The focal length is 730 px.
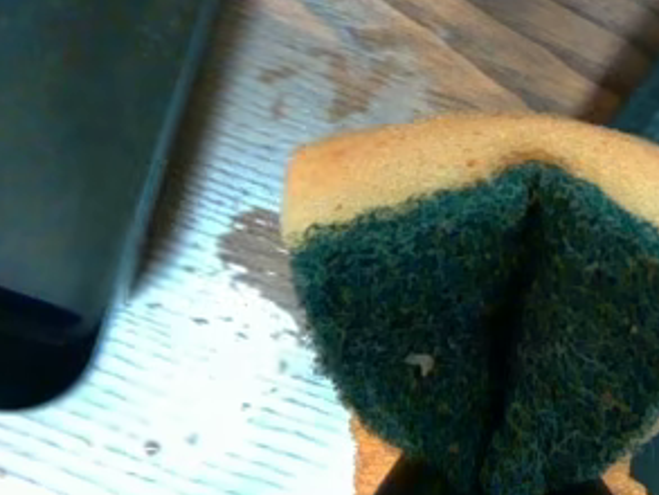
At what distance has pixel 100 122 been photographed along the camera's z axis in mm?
247

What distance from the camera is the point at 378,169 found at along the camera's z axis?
80 mm

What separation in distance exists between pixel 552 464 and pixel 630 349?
0.57 inches

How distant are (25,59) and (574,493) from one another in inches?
8.72

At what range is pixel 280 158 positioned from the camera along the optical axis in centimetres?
24.5

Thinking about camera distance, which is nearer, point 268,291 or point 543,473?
point 543,473

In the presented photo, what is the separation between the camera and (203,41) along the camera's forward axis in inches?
9.33

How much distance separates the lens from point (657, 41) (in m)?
0.222

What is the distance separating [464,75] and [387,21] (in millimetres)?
30

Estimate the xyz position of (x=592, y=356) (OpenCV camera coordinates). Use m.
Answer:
(0.027, 0.012, 0.073)

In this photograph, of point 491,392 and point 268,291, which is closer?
point 491,392

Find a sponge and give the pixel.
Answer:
(531, 318)

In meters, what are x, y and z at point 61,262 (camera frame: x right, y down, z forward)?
(-0.084, 0.004, 0.260)

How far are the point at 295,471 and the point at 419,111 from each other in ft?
0.444

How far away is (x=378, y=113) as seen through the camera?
23.8cm

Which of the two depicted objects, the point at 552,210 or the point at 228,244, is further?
the point at 228,244

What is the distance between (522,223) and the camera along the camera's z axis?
7.6 centimetres

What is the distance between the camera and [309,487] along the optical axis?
275mm
